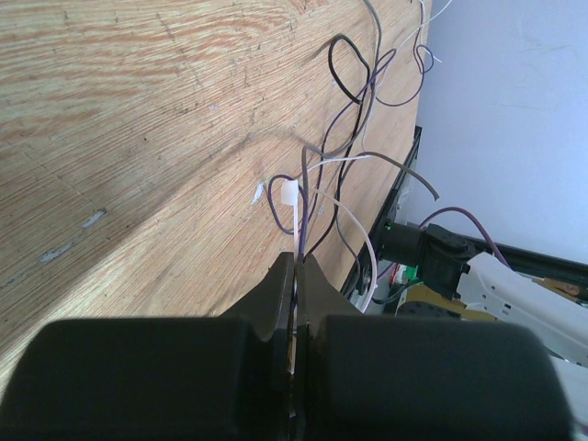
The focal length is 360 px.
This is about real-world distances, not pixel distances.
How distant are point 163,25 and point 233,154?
6.9 centimetres

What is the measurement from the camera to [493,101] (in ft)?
2.189

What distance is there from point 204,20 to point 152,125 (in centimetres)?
4.9

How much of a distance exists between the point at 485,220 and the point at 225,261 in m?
0.789

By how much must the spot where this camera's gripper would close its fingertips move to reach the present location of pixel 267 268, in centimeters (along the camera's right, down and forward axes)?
(-1.2, 1.5, 10.0)

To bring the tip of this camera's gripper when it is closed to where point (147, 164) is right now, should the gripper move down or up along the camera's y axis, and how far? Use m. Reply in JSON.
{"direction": "up", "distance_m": 0.039}

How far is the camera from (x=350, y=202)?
40.7 centimetres

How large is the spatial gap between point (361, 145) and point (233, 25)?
0.826 ft

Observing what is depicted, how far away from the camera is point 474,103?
68.4 cm

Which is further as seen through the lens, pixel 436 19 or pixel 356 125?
pixel 436 19

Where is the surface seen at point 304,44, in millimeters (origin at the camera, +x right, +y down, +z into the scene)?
(6, -110, 221)

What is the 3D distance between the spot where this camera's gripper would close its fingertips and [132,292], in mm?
59

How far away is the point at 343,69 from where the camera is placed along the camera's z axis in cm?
28.7

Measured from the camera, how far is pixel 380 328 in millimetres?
33

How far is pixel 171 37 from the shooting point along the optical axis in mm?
130

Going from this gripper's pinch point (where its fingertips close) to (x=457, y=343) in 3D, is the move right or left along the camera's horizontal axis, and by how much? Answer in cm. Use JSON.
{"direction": "right", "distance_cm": 2.1}

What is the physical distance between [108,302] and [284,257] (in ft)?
0.220

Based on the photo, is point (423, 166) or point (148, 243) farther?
point (423, 166)

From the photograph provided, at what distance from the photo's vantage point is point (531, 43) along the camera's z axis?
59.0 cm

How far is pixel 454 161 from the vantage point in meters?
0.774

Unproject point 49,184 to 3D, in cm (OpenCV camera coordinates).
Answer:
(-7.1, -1.1, 10.3)

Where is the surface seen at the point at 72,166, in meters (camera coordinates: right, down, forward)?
(-0.067, -0.017, 0.108)

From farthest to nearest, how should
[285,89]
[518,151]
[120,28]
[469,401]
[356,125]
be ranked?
[518,151], [356,125], [285,89], [120,28], [469,401]

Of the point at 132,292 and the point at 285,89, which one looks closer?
the point at 132,292

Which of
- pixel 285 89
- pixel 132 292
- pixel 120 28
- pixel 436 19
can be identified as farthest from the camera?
pixel 436 19

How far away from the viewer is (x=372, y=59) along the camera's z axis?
0.349 m

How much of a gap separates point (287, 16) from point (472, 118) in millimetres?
626
